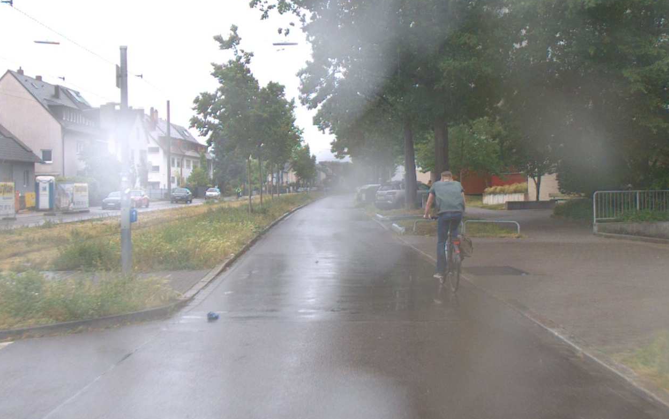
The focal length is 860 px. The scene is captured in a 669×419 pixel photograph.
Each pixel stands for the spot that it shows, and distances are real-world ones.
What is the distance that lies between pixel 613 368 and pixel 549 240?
16409 millimetres

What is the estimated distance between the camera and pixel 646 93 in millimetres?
26656

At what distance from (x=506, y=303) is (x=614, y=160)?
1731 centimetres

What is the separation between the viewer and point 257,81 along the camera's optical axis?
41053 millimetres

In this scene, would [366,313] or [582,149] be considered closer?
[366,313]

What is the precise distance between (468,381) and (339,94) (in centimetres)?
3040

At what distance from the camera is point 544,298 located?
450 inches

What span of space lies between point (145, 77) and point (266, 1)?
68.6 feet

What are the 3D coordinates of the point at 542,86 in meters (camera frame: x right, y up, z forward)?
(7.06, 3.96, 29.19)

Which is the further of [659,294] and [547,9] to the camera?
[547,9]

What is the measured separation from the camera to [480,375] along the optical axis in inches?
468

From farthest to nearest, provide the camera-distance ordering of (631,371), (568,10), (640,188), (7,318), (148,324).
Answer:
(640,188)
(568,10)
(148,324)
(7,318)
(631,371)

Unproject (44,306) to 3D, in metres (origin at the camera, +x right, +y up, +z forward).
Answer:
(-3.18, -1.01, 9.53)

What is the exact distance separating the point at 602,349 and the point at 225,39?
29087 mm

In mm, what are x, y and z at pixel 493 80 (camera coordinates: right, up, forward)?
(4996, 3851, 27004)

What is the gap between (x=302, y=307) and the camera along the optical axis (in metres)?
11.0

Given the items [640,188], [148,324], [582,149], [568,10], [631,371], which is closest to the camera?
[631,371]

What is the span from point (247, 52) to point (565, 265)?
22.0 meters

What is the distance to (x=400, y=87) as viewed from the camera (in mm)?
29547

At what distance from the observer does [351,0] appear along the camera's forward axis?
97.9ft

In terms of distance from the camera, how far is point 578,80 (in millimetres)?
28552

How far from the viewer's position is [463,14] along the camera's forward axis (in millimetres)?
27898

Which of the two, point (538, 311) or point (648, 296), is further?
point (648, 296)
